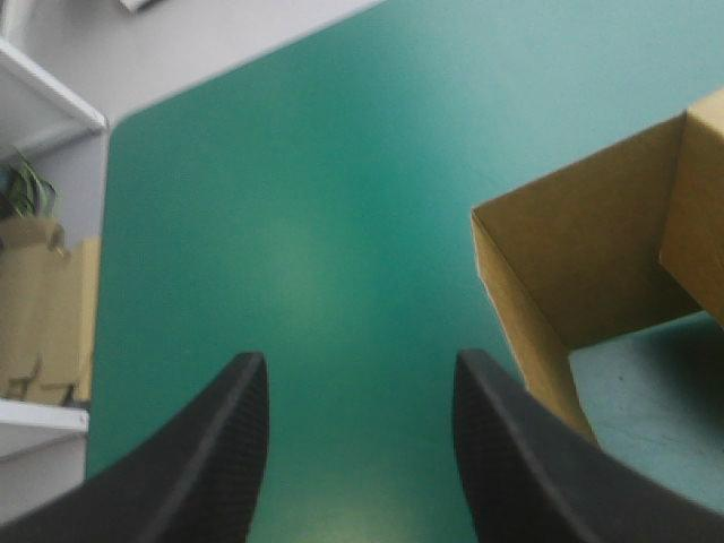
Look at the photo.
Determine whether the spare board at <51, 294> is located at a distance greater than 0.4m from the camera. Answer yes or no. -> yes
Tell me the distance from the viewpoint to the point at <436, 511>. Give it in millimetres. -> 371mm
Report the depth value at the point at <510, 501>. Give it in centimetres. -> 8.2cm
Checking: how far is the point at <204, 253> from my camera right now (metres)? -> 0.531m
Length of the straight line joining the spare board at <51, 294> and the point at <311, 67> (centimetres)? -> 65.3cm
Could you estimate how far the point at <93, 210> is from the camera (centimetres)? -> 105.0cm
